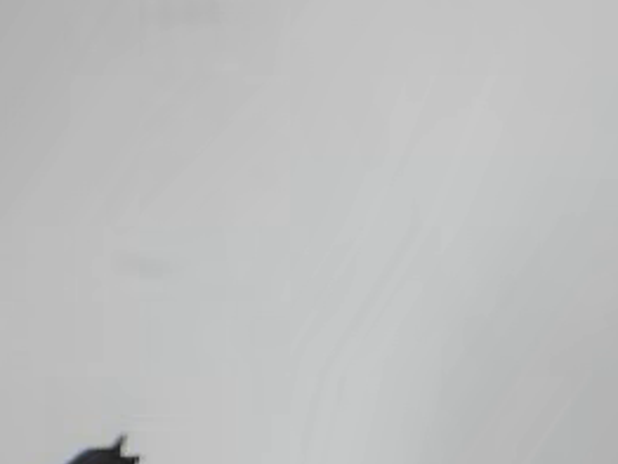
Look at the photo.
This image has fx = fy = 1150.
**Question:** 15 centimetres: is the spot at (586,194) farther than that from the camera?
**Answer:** yes

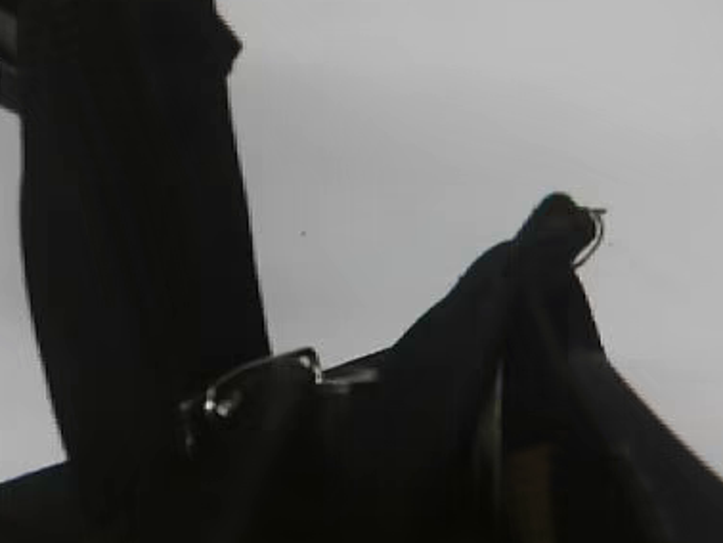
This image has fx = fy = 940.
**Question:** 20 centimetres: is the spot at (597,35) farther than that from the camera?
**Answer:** yes

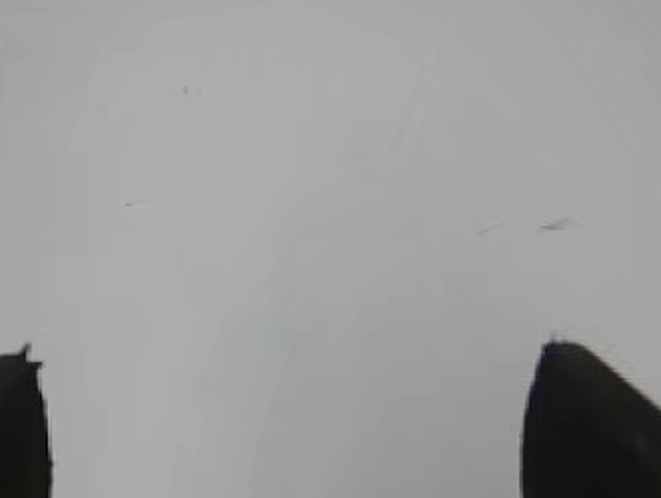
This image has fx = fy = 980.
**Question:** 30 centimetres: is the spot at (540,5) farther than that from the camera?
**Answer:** yes

